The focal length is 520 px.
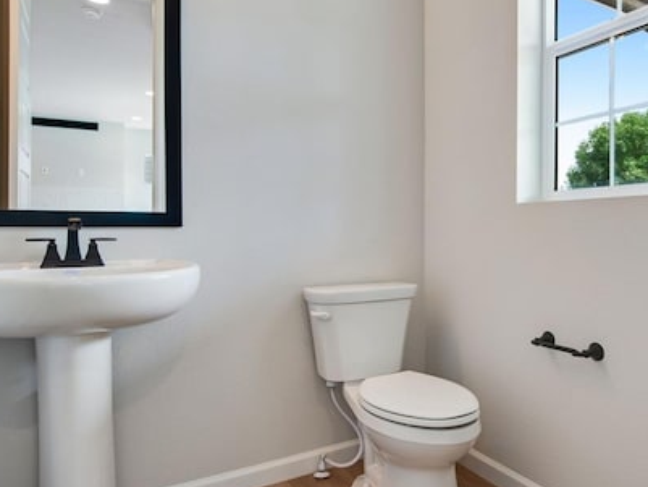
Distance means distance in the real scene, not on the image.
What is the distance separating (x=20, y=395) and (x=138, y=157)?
0.79 metres

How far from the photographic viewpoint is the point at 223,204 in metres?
1.89

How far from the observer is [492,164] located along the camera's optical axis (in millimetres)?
1887

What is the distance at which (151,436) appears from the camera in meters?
1.85

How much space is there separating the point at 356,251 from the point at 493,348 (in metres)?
0.67

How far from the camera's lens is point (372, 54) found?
214cm

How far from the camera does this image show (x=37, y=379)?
156 centimetres

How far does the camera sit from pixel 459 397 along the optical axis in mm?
1610

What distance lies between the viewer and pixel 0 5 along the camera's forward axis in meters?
1.62

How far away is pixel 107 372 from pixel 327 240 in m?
0.90

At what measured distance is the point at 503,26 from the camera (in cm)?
181

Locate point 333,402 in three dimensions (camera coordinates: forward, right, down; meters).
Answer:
(2.12, 0.05, 0.63)

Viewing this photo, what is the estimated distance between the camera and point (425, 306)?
2.30 m

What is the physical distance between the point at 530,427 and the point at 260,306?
1056mm

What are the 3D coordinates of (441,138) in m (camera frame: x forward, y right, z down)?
(2.16, 0.51, -0.45)

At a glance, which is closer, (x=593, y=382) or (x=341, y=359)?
(x=593, y=382)

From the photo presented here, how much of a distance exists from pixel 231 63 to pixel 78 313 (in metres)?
1.05

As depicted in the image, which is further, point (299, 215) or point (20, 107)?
point (299, 215)

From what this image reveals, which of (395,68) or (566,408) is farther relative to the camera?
(395,68)

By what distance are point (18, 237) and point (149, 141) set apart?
47cm

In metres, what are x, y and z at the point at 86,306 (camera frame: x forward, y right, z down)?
(1.24, -0.52, 0.14)
